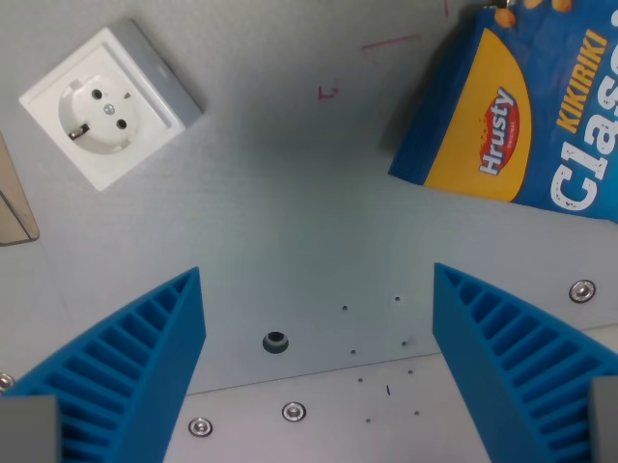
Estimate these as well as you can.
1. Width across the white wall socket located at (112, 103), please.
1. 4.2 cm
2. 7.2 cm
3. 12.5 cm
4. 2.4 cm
2
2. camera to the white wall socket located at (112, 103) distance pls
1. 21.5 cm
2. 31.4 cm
2
